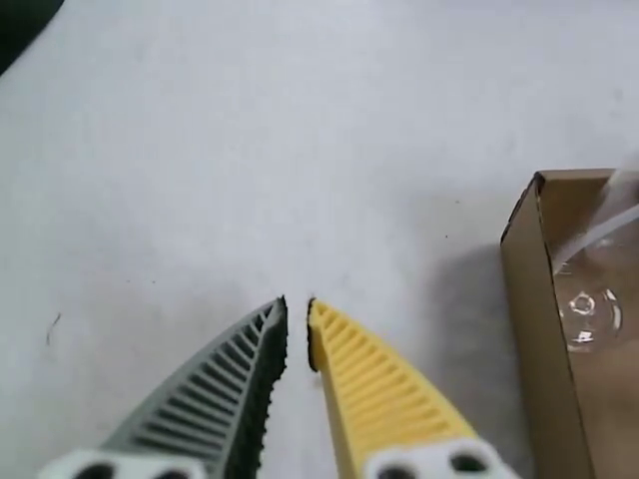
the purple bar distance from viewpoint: No purple bar visible.
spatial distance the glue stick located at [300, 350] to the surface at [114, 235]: Not in the image.
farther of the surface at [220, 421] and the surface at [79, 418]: The surface at [79, 418].
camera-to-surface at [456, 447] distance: 79 mm.
